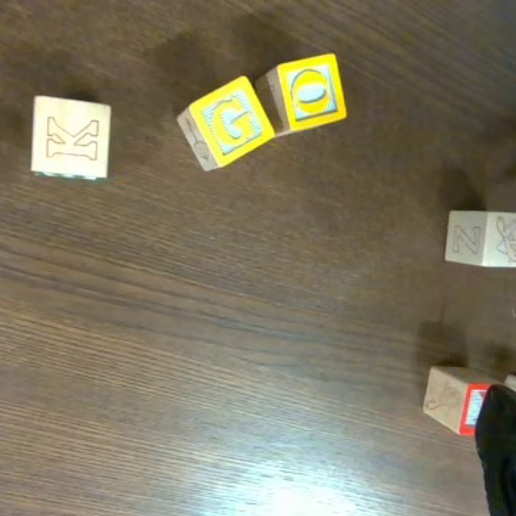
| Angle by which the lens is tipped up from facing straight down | 21° |
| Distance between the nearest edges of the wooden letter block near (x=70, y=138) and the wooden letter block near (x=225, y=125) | 3.2 centimeters |
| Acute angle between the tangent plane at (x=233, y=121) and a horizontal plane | 0° |
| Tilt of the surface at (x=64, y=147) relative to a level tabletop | 0° |
